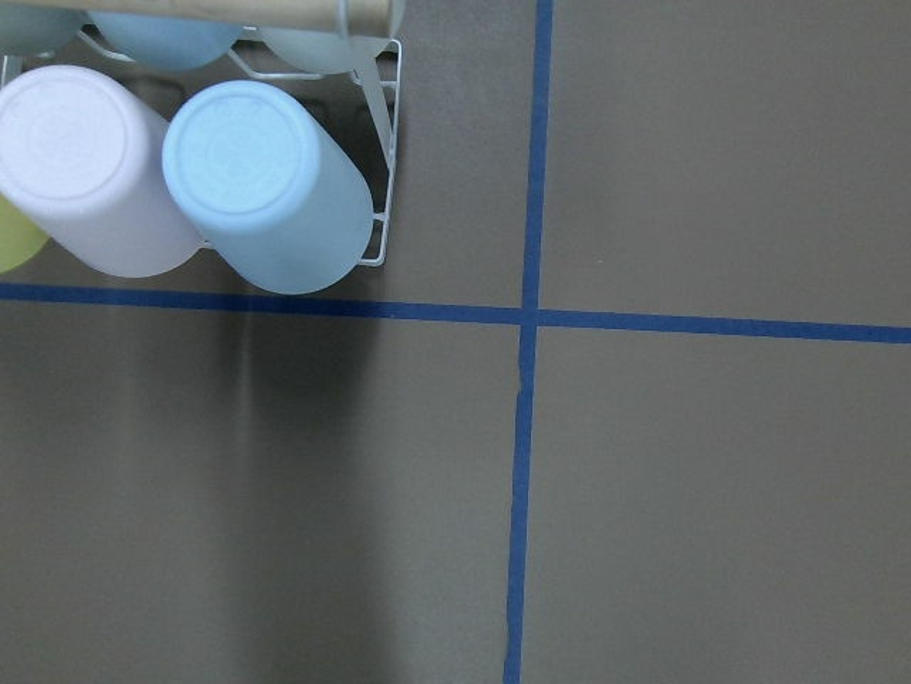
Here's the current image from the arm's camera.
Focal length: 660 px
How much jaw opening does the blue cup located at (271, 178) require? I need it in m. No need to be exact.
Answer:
0.06 metres.
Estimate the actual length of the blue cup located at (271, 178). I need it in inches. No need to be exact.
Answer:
4 inches.
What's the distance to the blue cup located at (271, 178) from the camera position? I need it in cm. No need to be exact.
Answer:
23 centimetres.
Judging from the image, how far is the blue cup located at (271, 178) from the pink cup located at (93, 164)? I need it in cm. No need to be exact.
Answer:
6 centimetres.
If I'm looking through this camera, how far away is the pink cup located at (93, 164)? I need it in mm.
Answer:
233 millimetres.
